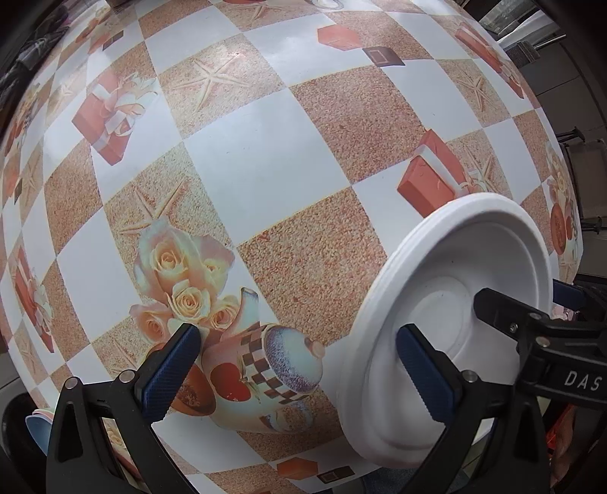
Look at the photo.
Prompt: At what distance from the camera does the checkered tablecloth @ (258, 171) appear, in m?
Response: 0.118

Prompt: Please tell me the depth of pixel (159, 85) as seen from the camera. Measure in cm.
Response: 10.8

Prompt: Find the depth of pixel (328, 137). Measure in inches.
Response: 4.7

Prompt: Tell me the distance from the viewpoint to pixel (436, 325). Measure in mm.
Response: 127

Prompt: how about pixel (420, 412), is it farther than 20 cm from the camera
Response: no

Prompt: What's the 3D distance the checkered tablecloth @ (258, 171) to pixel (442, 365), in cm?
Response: 12.6

